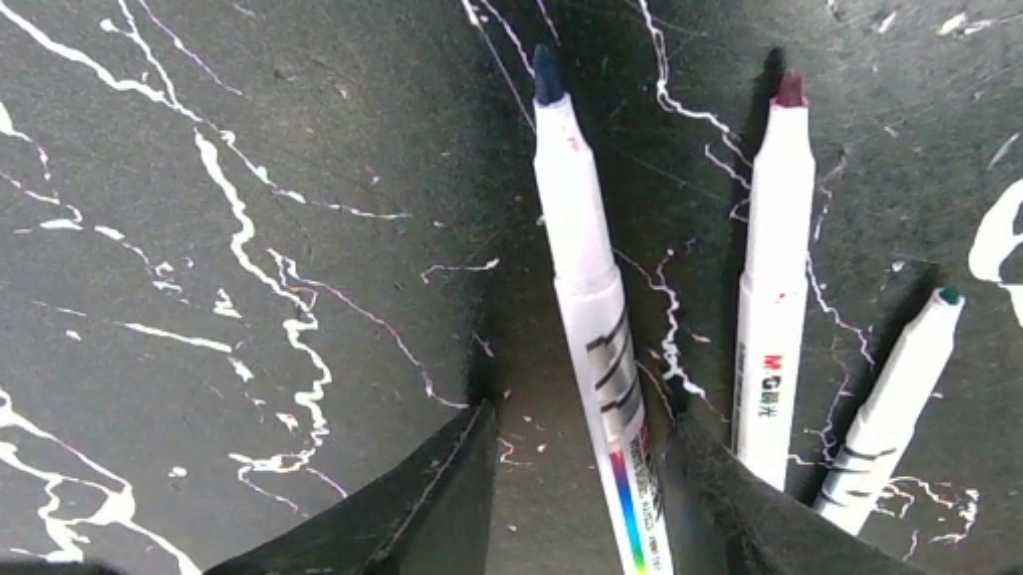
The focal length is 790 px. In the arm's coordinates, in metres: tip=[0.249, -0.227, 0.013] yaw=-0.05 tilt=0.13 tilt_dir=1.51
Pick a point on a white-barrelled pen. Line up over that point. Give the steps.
White-barrelled pen: at (772, 284)
Where the gripper would land: (577, 415)
Error right in the picture ≈ 0.029 m
Error up in the picture ≈ 0.041 m
Picture right, in the arm's axes = (cos(yaw), sin(yaw)) = (cos(-0.05), sin(-0.05)) = (0.999, -0.050)
Picture up, in the arm's axes = (-sin(yaw), cos(yaw)) = (0.050, 0.999)
Move = error right × picture right + error up × picture up = 0.029 × (0.999, -0.050) + 0.041 × (0.050, 0.999) = (0.031, 0.040) m
Target = tip + move = (0.249, -0.227) + (0.031, 0.040) = (0.280, -0.187) m
Length of the move = √(0.031² + 0.040²) = 0.051 m
Lined up before moving (within 0.02 m)? 0.051 ≥ 0.02, so no
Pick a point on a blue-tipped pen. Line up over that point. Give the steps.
Blue-tipped pen: at (549, 89)
Where the gripper would land: (577, 415)
Error right in the picture ≈ -0.002 m
Error up in the picture ≈ 0.069 m
Picture right, in the arm's axes = (cos(yaw), sin(yaw)) = (cos(-0.05), sin(-0.05)) = (0.999, -0.050)
Picture up, in the arm's axes = (-sin(yaw), cos(yaw)) = (0.050, 0.999)
Move = error right × picture right + error up × picture up = -0.002 × (0.999, -0.050) + 0.069 × (0.050, 0.999) = (0.001, 0.069) m
Target = tip + move = (0.249, -0.227) + (0.001, 0.069) = (0.250, -0.158) m
Length of the move = √(0.001² + 0.069²) = 0.069 m
Lined up before moving (within 0.02 m)? 0.069 ≥ 0.02, so no
